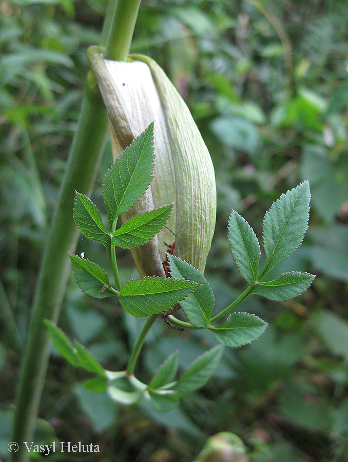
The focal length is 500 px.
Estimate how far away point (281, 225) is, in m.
0.149
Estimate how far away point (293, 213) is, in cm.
15.0
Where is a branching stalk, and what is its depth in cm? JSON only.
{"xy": [232, 305], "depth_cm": 15.2}
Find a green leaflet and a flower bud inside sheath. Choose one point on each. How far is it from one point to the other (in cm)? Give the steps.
Green leaflet: at (129, 175), depth ≈ 14.5 cm
Flower bud inside sheath: at (172, 159), depth ≈ 17.1 cm
Offset across the image ≈ 1.5 cm
Depth offset = 17.1 - 14.5 = 2.6 cm
Distance = √(offset across the image² + depth offset²) = √(1.5² + 2.6²) = 3.0 cm
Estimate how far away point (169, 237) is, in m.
0.171
